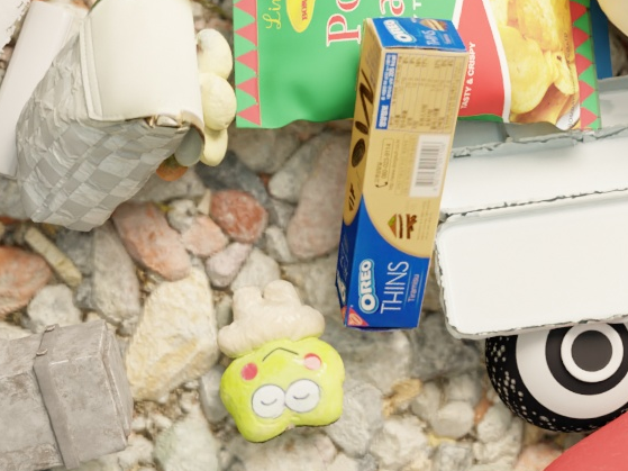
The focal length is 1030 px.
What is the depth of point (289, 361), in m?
0.724
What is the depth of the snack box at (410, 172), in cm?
68.6
